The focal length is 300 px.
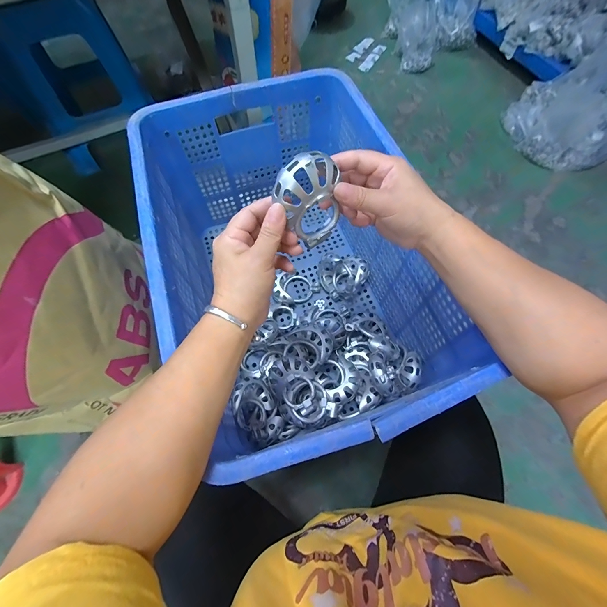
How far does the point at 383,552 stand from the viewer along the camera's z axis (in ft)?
0.678

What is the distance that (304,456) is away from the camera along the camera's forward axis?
258mm

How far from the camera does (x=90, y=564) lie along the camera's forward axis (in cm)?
16.3

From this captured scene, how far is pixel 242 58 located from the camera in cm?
65.0

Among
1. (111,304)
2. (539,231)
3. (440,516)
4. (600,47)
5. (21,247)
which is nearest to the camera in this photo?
(440,516)

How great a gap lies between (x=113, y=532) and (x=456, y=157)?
4.895ft

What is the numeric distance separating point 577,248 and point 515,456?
0.722m

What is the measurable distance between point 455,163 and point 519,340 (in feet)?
3.967

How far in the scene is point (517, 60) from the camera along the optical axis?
1.393 metres

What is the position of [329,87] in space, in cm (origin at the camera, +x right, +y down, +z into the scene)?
(4.5, -36.4, 49.8)

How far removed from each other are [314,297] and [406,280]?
210 millimetres

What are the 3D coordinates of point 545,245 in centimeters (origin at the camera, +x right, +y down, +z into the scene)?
(81.1, -19.5, 99.3)

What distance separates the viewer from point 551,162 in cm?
113.1

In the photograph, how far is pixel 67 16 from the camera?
2.789ft

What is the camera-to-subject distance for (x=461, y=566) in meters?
0.170

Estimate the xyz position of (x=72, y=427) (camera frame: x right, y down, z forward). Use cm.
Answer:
(-39.6, 21.3, 50.7)

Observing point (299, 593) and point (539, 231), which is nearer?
point (299, 593)

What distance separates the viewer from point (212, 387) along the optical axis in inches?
9.21

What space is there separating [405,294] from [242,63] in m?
0.624

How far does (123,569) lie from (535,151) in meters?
1.568

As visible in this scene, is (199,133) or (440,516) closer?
(440,516)

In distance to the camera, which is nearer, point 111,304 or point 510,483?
point 111,304

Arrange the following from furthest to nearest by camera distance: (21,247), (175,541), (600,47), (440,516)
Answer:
(600,47) → (175,541) → (21,247) → (440,516)
